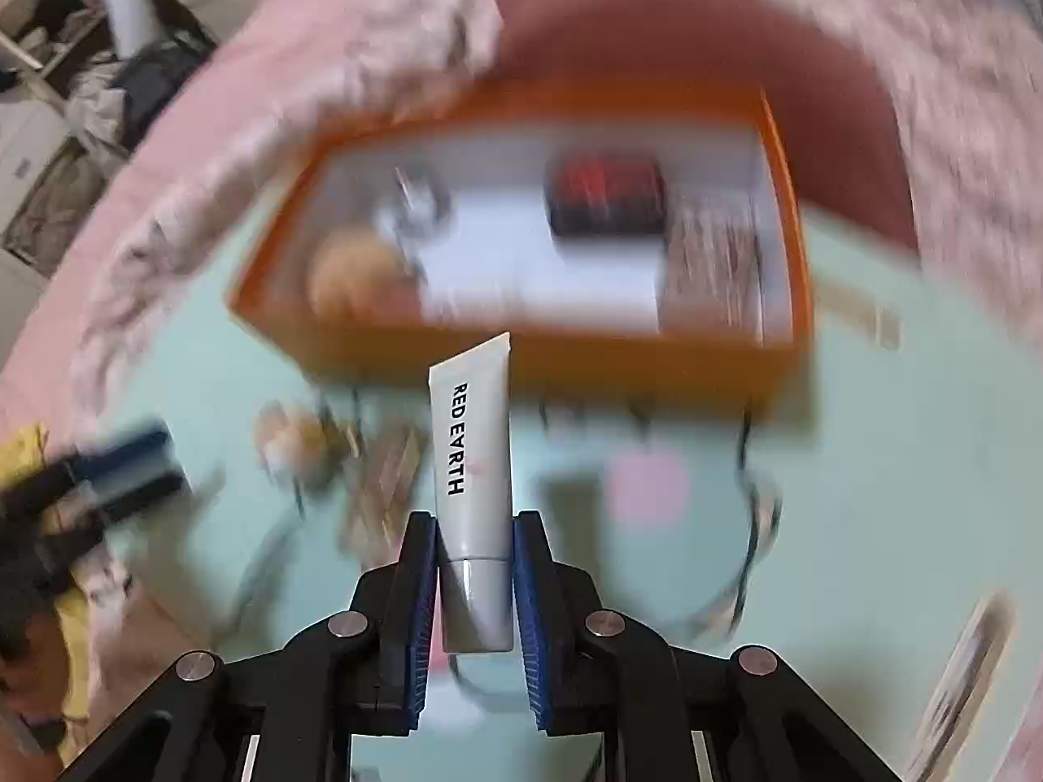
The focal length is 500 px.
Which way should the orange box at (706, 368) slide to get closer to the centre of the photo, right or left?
left
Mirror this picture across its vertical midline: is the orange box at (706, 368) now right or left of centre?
left
